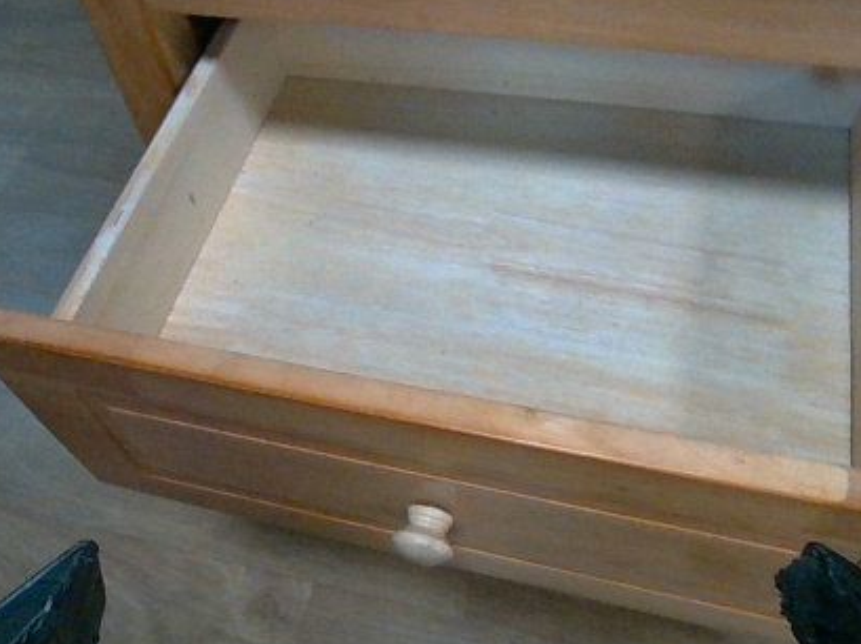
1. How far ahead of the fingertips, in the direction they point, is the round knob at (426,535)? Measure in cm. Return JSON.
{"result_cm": 17.3}
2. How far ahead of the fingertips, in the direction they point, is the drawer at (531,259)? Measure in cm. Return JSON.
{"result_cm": 32.1}
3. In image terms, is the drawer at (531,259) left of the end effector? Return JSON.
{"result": false}
